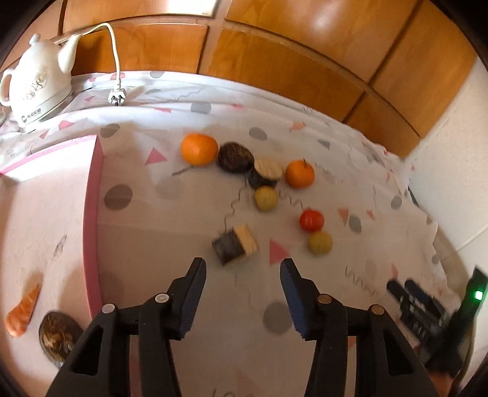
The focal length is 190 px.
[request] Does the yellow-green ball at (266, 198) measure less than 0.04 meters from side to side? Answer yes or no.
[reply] yes
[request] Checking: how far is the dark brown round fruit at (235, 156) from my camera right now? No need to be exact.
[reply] It's about 21 centimeters away.
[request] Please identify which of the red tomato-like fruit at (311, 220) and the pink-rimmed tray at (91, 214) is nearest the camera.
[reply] Should be the pink-rimmed tray.
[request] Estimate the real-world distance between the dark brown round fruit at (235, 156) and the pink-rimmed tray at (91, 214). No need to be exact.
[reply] Estimated: 16 centimeters.
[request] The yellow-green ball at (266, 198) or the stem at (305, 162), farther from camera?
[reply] Looks like the stem.
